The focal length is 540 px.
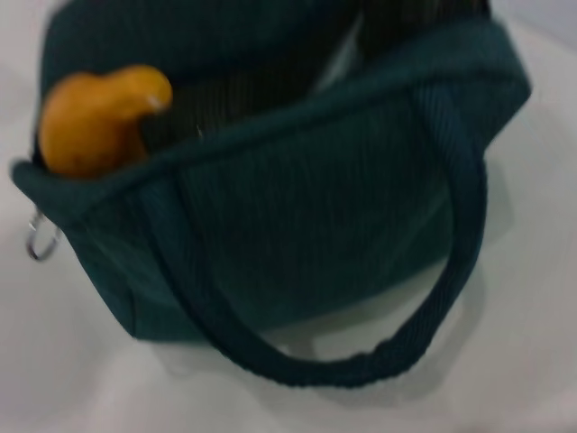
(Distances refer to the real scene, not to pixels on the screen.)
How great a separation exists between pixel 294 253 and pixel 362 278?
0.164ft

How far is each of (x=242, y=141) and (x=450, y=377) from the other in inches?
6.86

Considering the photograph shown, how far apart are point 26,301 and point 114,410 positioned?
0.11 metres

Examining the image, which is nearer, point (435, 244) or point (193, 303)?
point (193, 303)

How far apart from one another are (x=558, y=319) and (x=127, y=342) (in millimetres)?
250

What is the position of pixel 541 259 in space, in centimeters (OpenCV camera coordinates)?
(13.7, 2.3, 30.7)

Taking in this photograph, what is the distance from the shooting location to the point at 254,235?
8.38 inches

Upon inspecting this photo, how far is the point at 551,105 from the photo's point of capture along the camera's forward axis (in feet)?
1.21

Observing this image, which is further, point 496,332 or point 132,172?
point 496,332

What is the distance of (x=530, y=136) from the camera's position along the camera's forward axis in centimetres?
35.5

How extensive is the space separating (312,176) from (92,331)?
22.2 cm

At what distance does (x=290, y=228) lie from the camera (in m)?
0.21

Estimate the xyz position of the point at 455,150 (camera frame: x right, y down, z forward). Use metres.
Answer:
(0.057, -0.024, 0.194)

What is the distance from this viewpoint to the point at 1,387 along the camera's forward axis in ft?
1.13

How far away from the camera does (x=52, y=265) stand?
0.40 meters

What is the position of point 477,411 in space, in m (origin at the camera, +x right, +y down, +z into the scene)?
(0.091, 0.096, 0.274)

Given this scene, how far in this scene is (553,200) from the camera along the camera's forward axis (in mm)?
325

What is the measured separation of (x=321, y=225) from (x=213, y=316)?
5.6cm

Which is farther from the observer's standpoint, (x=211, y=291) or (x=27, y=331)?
(x=27, y=331)

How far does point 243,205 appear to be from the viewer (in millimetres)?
203

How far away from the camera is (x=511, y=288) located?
30.2 cm
